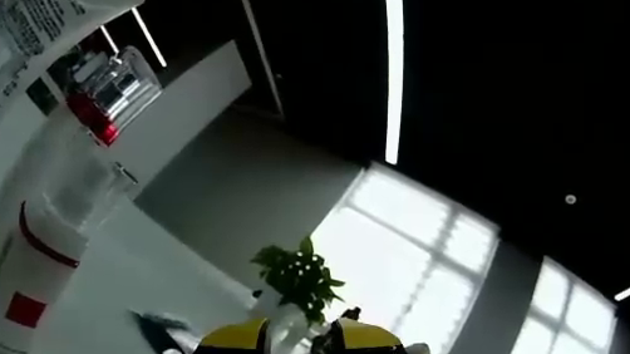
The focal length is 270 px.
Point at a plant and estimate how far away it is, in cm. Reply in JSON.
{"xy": [298, 274], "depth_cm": 98.7}
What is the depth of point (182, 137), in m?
2.679
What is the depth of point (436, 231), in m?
2.428
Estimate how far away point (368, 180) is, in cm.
288.5
